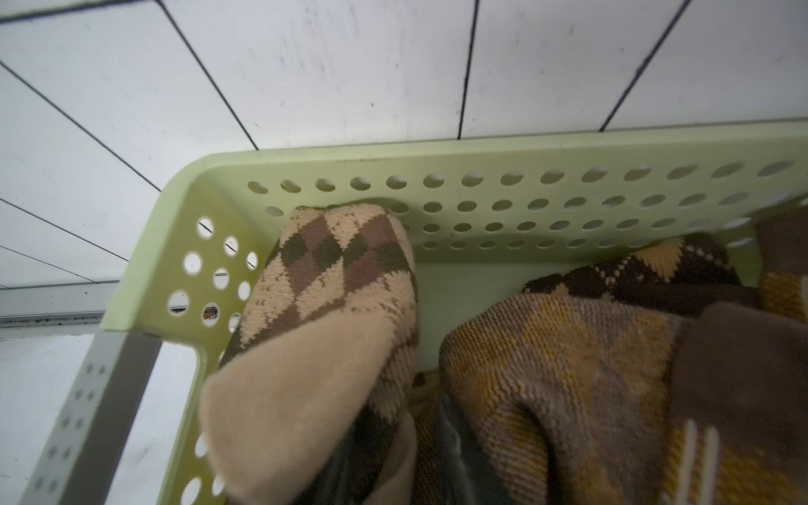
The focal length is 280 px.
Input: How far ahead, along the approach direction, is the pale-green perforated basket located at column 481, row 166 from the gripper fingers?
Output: I'd say 1.8 inches.
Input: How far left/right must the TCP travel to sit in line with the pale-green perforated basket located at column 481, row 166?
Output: My estimate is 1.3 inches to the right.
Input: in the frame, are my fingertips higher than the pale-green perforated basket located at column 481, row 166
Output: No.
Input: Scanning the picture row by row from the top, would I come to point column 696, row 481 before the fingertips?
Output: No.
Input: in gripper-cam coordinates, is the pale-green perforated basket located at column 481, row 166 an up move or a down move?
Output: Direction: up.
